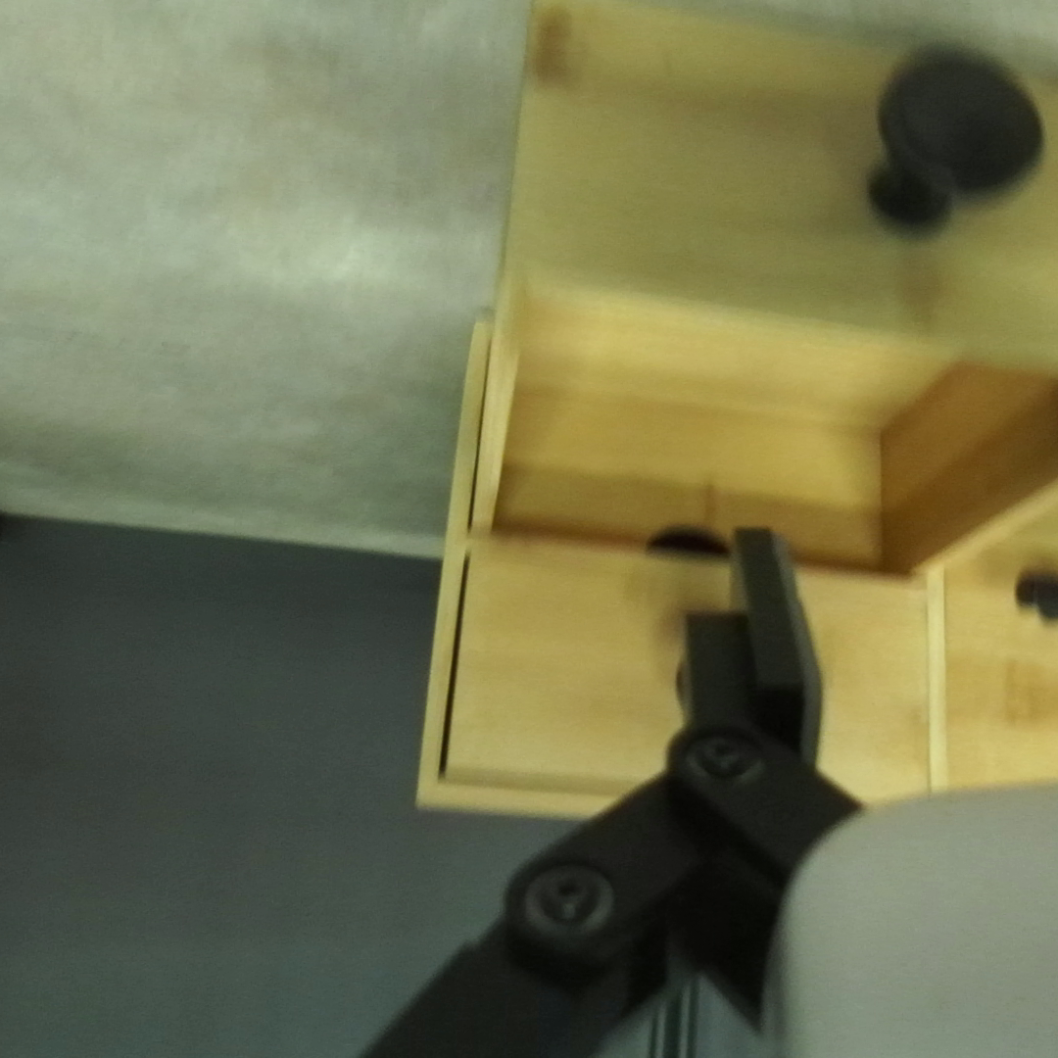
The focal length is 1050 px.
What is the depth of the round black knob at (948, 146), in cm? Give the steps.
True size ~ 2.7 cm
Endpoints: (902, 66), (976, 194)
Apparent size = sqrt((976 - 902)**2 + (194 - 66)**2) = 148 px
Distance from the camera = focal length * true size / apparent size = 1050 * 2.7 / 148 = 19.2 cm
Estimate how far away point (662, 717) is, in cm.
32.9
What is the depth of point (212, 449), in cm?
52.1
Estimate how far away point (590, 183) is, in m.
0.20
